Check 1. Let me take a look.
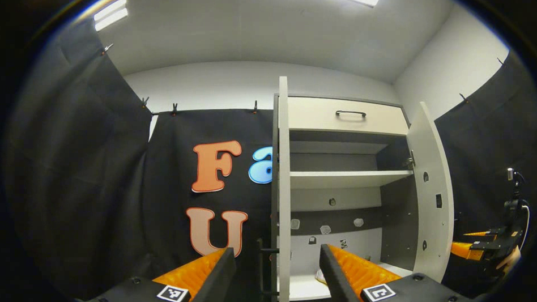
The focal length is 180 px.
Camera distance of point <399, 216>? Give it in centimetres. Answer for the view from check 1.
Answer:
The depth is 55 cm.
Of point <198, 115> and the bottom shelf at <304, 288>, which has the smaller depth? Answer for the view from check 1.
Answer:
The bottom shelf at <304, 288> is closer to the camera.
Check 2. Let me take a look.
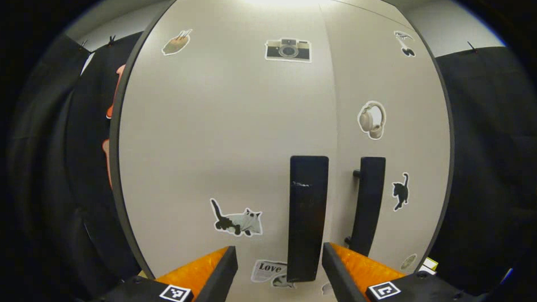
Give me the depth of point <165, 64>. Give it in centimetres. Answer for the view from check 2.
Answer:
Estimated at 18 cm.
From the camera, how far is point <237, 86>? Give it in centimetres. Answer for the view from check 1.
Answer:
Somewhere near 191 cm.
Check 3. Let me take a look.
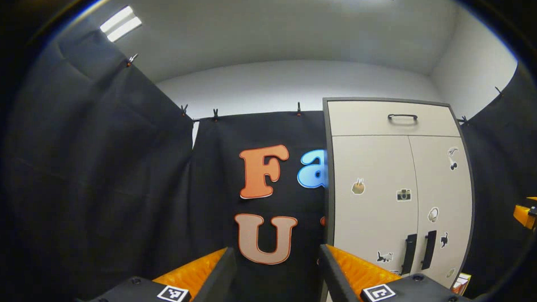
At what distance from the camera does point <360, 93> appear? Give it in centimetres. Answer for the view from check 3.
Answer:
Around 171 cm.
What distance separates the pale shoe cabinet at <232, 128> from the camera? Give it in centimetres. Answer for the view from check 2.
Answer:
I'd estimate 19 cm.
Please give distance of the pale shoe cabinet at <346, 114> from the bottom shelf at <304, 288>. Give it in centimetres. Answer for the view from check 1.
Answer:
My estimate is 70 cm.
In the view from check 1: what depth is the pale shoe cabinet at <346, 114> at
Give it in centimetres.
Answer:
The camera is 59 cm from the pale shoe cabinet at <346, 114>.
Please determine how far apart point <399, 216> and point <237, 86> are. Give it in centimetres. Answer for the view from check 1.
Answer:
About 198 cm, straight-line.
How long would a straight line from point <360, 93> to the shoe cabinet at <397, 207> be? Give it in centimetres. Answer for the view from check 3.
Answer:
That's roughly 174 cm.
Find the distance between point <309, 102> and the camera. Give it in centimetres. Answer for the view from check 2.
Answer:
Its depth is about 20 cm.
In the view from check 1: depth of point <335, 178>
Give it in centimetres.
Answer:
The depth is 56 cm.
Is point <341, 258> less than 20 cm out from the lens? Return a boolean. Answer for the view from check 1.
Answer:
true
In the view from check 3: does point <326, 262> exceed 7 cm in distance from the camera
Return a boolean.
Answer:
true
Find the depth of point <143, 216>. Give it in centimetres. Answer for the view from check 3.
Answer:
Depth: 56 cm.
